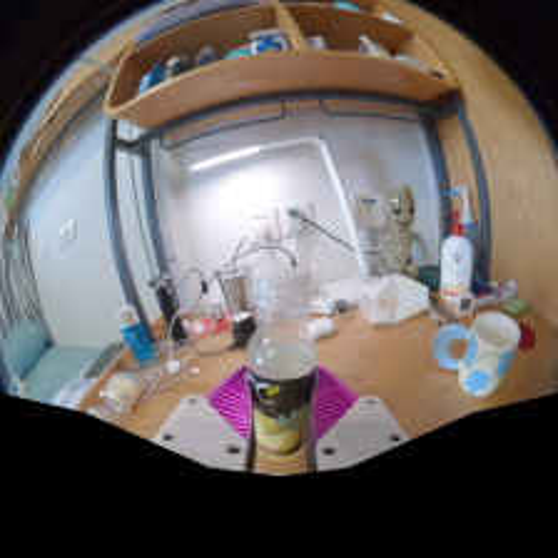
Report the depth value at the wooden counter at column 374, row 362. Answer in metres. Digits only. 0.287
Estimate the true distance between the wooden counter at column 374, row 362 and point column 212, row 357. Answer in metres. Digits only. 0.285
At what distance from the camera does point column 217, row 332 appear in metres? Digits only. 0.472
Is it more than 0.3 m from the camera to point column 123, row 165? yep
Tell me the distance between the camera and point column 444, row 330. Answer in metres. Digits only. 0.215
Checking: how far is point column 212, row 357 from my camera right now in metres? Digits only. 0.379
